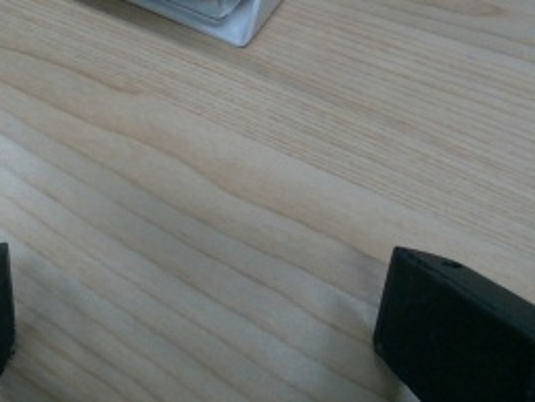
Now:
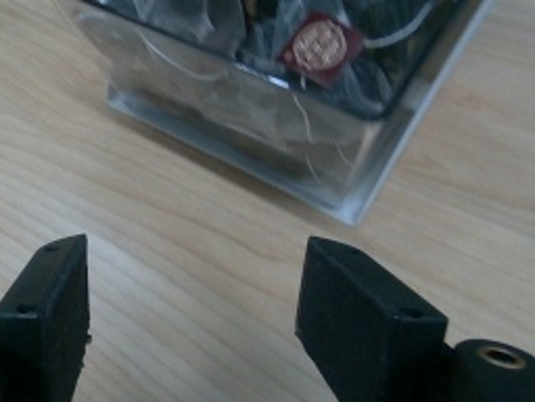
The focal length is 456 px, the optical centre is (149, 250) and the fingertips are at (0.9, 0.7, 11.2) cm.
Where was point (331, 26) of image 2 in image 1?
out of view
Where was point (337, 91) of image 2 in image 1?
out of view
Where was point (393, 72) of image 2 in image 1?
out of view
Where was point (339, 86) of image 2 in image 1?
out of view
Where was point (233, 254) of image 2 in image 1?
[79, 89]
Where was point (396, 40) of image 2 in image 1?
out of view
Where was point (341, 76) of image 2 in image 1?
out of view
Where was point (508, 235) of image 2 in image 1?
[446, 46]
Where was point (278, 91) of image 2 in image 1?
out of view
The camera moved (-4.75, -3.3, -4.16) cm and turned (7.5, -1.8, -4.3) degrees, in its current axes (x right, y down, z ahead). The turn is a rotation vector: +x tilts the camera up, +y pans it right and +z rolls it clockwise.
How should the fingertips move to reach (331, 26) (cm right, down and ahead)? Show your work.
Same point in image 1: out of view, so can't triangulate
Depth ≈ 13.7 cm
Right of the camera = (x - centre x) * depth / focal length = (331 - 149) * 13.7 / 456 = 5.5 cm
Down from the camera = (y - centre y) * depth / focal length = (26 - 250) * 13.7 / 456 = -6.7 cm
Offset = (right, down, depth) - fingertips = (5.5, -6.7, 13.7) - (0.9, 0.7, 11.2) = (4.6, -7.4, 2.5) cm
Is that point where the fingertips would close? no
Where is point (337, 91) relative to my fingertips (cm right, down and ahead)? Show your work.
Same point in image 1: out of view, so can't triangulate
Depth ≈ 13.7 cm
Right of the camera = (x - centre x) * depth / focal length = (337 - 149) * 13.7 / 456 = 5.6 cm
Down from the camera = (y - centre y) * depth / focal length = (91 - 250) * 13.7 / 456 = -4.8 cm
Offset = (right, down, depth) - fingertips = (5.6, -4.8, 13.7) - (0.9, 0.7, 11.2) = (4.7, -5.5, 2.5) cm
Is that point where the fingertips would close? no
